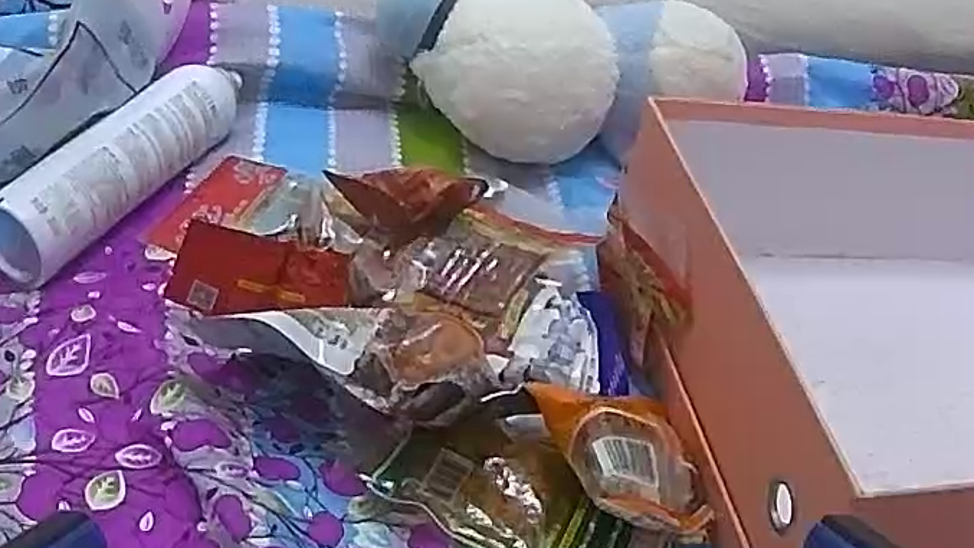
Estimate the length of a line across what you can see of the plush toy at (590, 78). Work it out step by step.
True span ≈ 25.0 cm
Opposite edges: (390, 54), (737, 97)
Span in pixels = √((737 − 390)² + (97 − 54)²) = 350 px
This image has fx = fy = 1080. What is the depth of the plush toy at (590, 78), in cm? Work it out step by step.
Depth = focal length × true span / span in pixels = 1080 × 25.0 / 350 = 77.1 cm
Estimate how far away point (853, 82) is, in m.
0.854
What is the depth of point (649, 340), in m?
0.591
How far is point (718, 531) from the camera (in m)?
0.513
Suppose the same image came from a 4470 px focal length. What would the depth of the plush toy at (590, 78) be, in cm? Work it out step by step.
Depth = focal length × true span / span in pixels = 4470 × 25.0 / 350 = 319.3 cm
